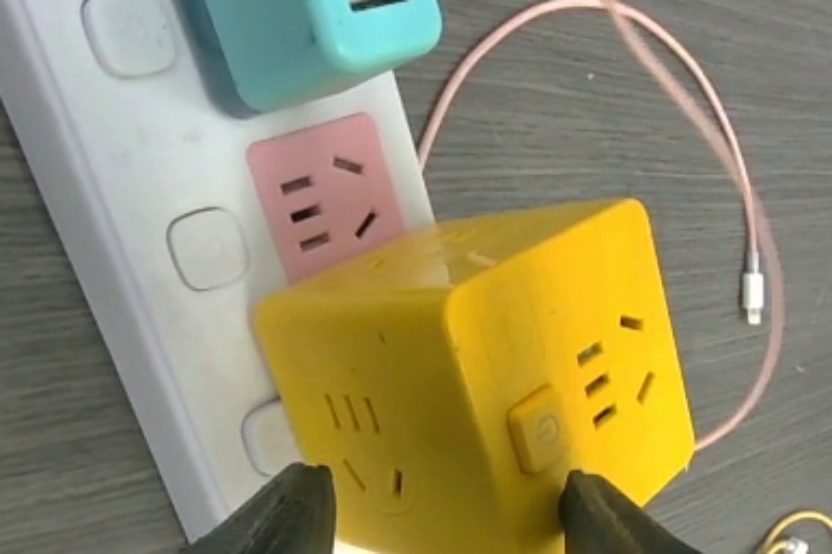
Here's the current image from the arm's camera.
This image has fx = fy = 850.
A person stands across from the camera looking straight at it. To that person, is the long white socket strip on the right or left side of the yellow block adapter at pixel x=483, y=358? right
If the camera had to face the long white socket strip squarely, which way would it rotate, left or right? left
